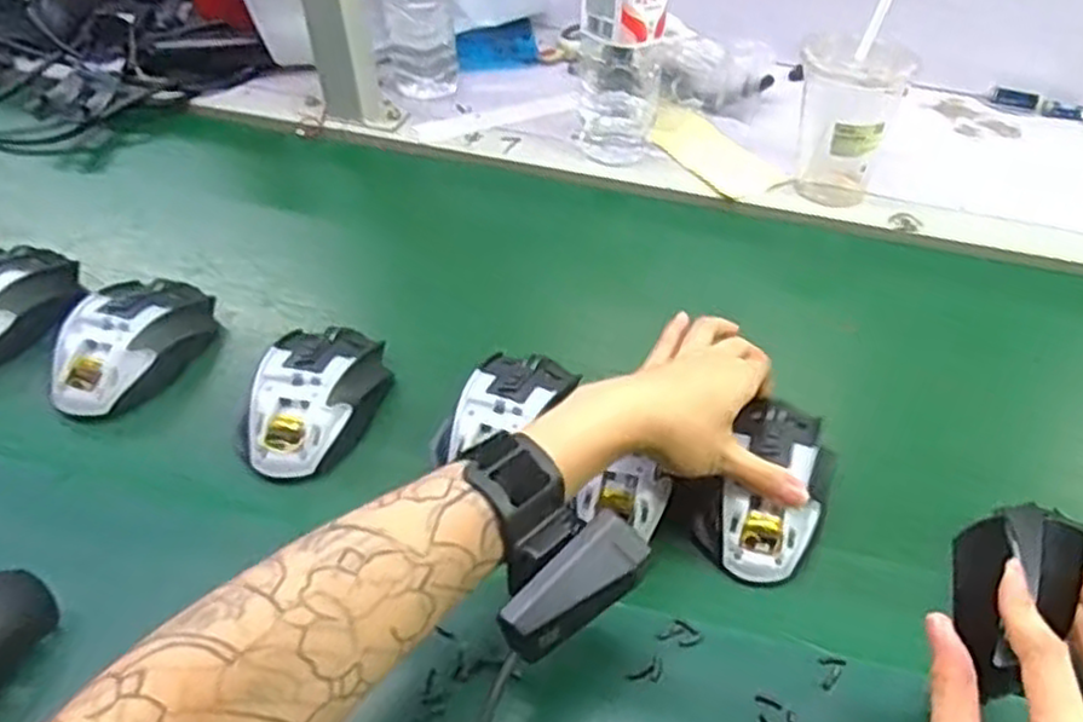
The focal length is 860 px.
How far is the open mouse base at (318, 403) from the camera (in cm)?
53.2
